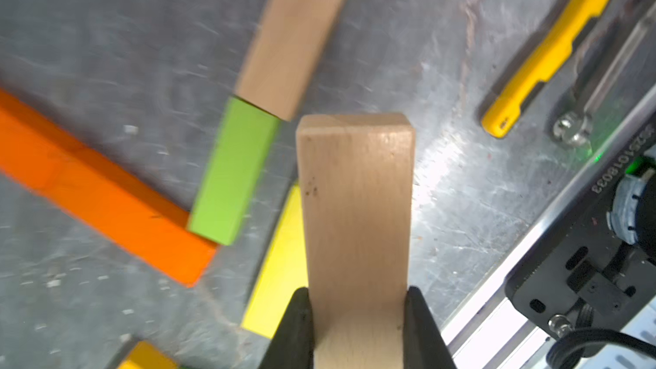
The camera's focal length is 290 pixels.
Checking the light green block located at column 250, row 126 against the front-edge tan block located at column 354, row 151, the one with less depth is the front-edge tan block.
The light green block located at column 250, row 126 is approximately 27 millimeters in width.
The overall length of the light green block located at column 250, row 126 works out to 76 millimeters.
